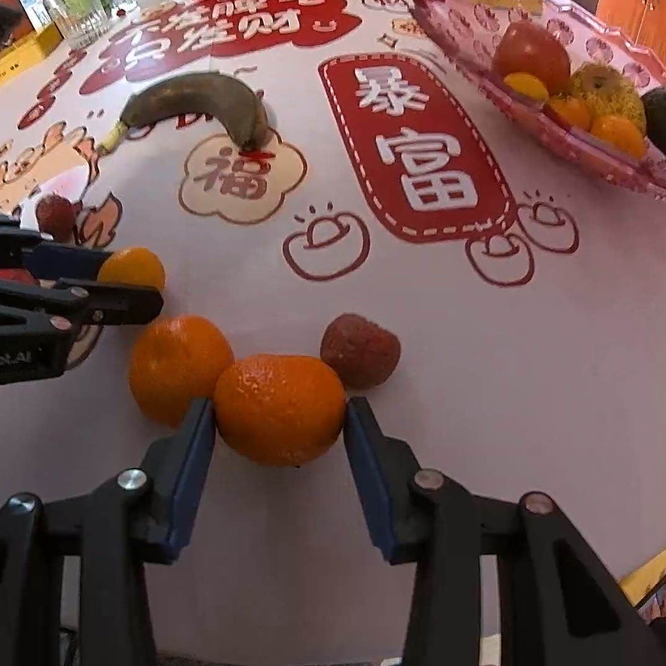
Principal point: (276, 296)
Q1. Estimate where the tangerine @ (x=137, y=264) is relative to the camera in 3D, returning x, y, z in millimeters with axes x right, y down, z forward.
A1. (-67, -20, 173)

